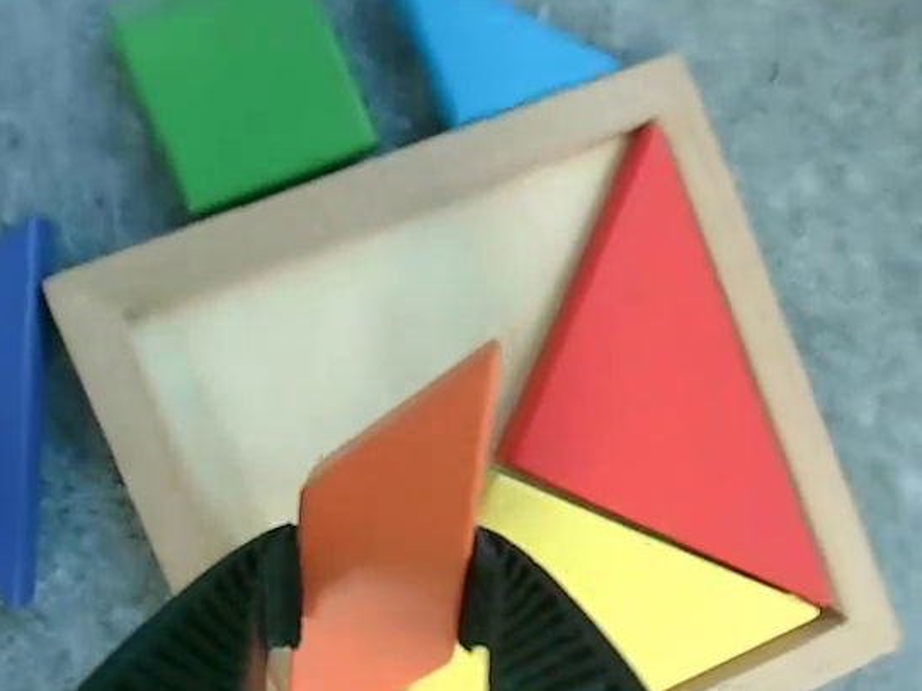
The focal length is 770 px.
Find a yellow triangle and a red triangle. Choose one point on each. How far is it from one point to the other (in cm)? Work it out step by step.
Yellow triangle: at (633, 594), depth ≈ 14.1 cm
Red triangle: at (650, 409), depth ≈ 14.0 cm
Offset in the image plane ≈ 3.4 cm
Depth offset = 14.1 - 14.0 = 0.1 cm
Distance = √(offset in the image plane² + depth offset²) = √(3.4² + 0.1²) = 3.4 cm
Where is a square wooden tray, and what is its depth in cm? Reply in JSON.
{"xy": [346, 206], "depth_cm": 13.3}
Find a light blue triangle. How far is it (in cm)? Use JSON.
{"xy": [489, 50], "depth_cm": 13.7}
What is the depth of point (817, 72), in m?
0.156
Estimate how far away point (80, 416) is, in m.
0.134
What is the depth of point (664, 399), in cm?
14.1
